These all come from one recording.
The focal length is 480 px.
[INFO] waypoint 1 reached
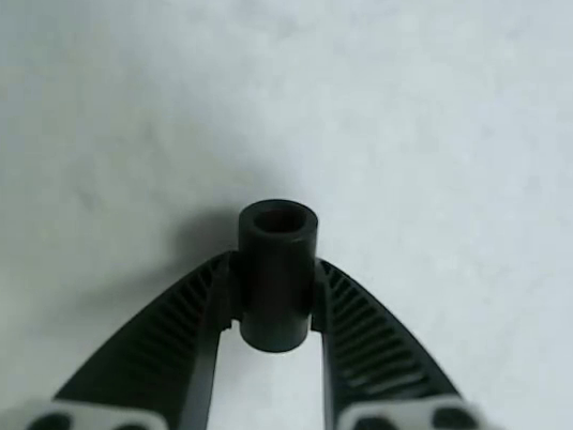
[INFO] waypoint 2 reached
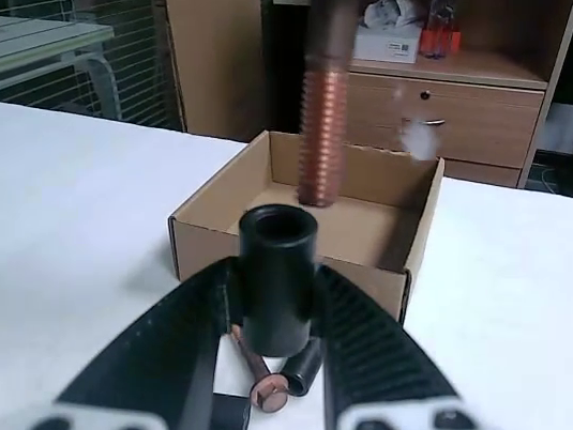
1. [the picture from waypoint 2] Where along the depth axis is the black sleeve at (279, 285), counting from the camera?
12.1cm
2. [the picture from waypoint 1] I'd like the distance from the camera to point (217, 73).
12.7cm
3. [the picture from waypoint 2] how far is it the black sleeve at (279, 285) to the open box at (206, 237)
18.9cm
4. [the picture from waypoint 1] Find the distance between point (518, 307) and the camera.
14.7cm
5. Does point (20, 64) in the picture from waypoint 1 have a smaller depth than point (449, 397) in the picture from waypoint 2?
no
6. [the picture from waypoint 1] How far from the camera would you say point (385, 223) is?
13.8cm
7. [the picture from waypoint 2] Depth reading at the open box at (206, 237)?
30.4cm
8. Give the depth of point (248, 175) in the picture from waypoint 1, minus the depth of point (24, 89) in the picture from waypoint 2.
-87.7cm
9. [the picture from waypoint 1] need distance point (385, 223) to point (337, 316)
4.2cm
